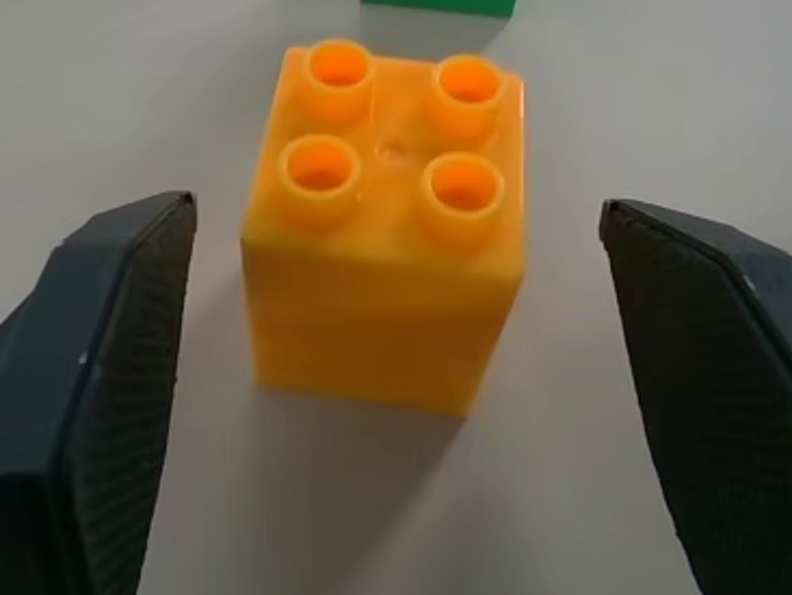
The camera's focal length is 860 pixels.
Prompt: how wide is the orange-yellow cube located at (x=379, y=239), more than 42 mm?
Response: no

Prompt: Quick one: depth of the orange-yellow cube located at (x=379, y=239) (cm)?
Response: about 9.5 cm

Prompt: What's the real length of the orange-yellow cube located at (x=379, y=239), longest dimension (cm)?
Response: about 4.5 cm

